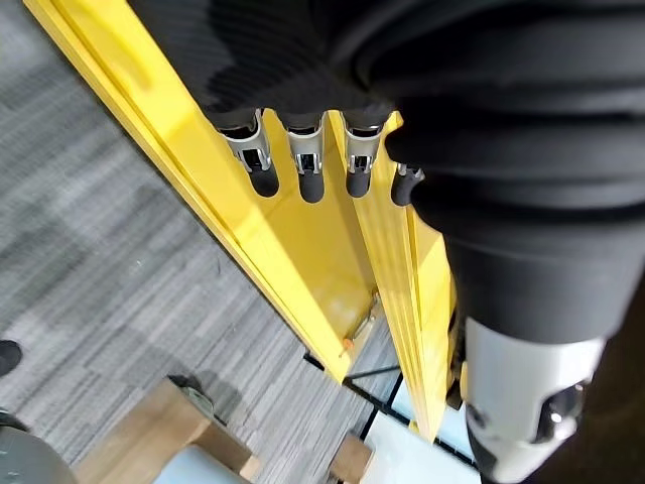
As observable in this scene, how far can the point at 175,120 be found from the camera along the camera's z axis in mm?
448

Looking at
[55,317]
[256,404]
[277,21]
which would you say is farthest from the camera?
[256,404]

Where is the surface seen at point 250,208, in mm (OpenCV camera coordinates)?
(-148, -97, 594)

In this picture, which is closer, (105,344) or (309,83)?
(309,83)

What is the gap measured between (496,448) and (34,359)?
749mm

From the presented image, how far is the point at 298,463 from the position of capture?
4.730 ft

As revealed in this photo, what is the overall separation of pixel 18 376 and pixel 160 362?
256 mm

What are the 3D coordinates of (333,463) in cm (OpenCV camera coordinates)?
(2.2, 108.6, 168.9)

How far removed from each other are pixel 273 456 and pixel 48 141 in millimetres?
1247

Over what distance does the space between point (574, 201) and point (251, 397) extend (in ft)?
3.78

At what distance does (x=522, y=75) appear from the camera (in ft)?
0.14

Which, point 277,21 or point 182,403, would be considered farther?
point 182,403

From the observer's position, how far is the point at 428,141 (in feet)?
0.18

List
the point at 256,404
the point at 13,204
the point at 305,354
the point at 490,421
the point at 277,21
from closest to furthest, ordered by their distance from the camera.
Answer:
the point at 277,21, the point at 490,421, the point at 13,204, the point at 256,404, the point at 305,354

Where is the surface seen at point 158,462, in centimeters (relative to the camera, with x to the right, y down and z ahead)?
(-34.2, 40.7, 63.6)

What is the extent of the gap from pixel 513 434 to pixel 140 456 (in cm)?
80.2

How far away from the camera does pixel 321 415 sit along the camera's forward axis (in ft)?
4.97

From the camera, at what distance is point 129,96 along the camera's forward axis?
40.1 cm

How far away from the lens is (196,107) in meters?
0.46

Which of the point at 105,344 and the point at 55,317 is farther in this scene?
the point at 105,344

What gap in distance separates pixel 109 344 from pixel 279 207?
17.77 inches

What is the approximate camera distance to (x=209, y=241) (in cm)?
78.5

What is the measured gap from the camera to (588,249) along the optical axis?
49 mm
